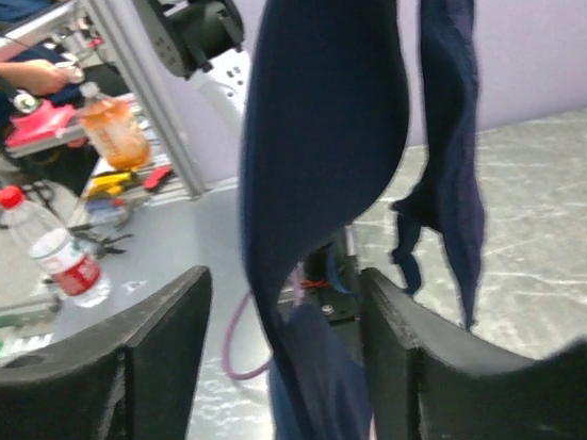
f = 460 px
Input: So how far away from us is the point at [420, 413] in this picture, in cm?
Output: It's 7 cm away.
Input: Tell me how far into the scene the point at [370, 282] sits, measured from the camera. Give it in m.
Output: Roughly 0.13 m.
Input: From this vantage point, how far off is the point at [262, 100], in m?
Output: The depth is 0.11 m.
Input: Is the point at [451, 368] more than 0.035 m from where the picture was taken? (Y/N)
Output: Y
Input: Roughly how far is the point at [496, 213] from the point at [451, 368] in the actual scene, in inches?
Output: That's roughly 26 in.
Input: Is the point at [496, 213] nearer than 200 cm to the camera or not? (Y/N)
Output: Y
